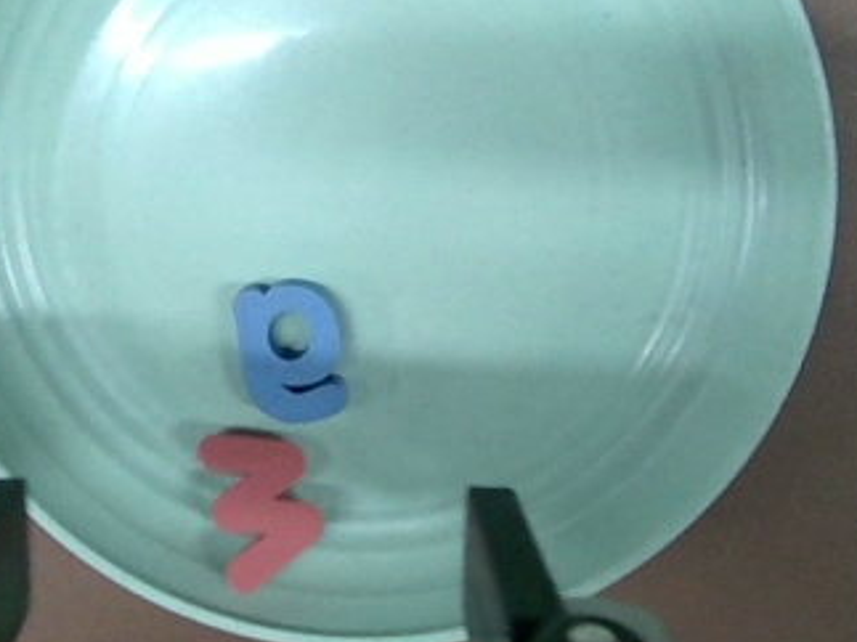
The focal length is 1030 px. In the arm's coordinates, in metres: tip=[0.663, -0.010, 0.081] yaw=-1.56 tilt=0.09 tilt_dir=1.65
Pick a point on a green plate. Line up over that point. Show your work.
Green plate: at (364, 6)
Where the gripper would land: (293, 410)
Error right in the picture: about 0.017 m
Error up in the picture: about 0.092 m
Picture right, in the arm's axes = (cos(yaw), sin(yaw)) = (cos(-1.56), sin(-1.56)) = (0.011, -1.000)
Picture up, in the arm's axes = (-sin(yaw), cos(yaw)) = (1.000, 0.011)
Move = error right * picture right + error up * picture up = 0.017 * (0.011, -1.000) + 0.092 * (1.000, 0.011) = (0.092, -0.016) m
New position = tip + move = (0.663, -0.010) + (0.092, -0.016) = (0.755, -0.026) m
Distance to move = sqrt(0.092^2 + (-0.016)^2) = 0.093 m
Already lined up (within 0.02 m)? 0.093 >= 0.02, so no
